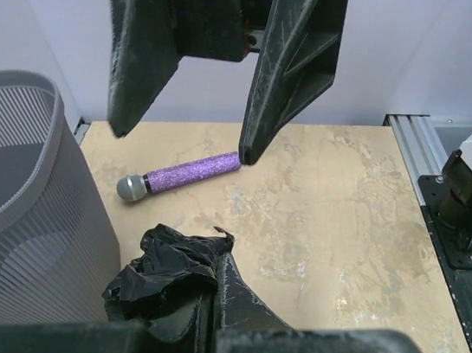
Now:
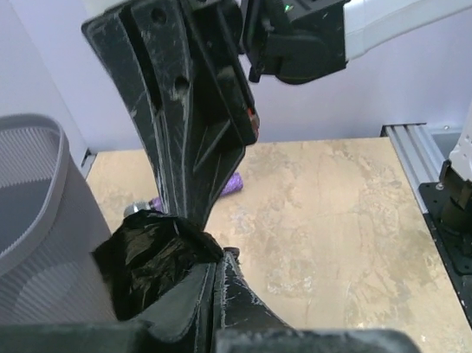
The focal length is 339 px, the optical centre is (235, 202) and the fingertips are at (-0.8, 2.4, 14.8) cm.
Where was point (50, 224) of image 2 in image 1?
[41, 189]
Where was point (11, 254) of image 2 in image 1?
out of view
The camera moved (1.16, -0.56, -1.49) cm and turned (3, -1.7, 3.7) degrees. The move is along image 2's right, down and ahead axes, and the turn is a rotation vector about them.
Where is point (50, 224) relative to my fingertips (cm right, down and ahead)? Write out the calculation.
Same point in image 1: (41, 189)
Lens distortion: small
With the camera's turn undone = (41, 189) rotated by (-3, 1.7, -3.7) degrees = (54, 219)
Shift in y = 219 - 224 = -5 px, too small to triangulate
Depth by eye ~ 31.5 cm
Right of the camera ~ -17.4 cm
Down from the camera ~ 2.1 cm
From the fingertips = (right, down, depth) - fingertips = (-17.4, 2.1, 31.5) - (-0.8, 2.4, 14.8) = (-16.6, -0.3, 16.7) cm
If I closed now, would that point be between the fingertips? no
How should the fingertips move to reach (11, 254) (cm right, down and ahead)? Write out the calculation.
Same point in image 1: out of view, so can't triangulate
Depth by eye ~ 28.1 cm
Right of the camera ~ -18.9 cm
Down from the camera ~ 4.4 cm
From the fingertips = (right, down, depth) - fingertips = (-18.9, 4.4, 28.1) - (-0.8, 2.4, 14.8) = (-18.1, 2.0, 13.3) cm
If I closed now, would that point be between the fingertips? no
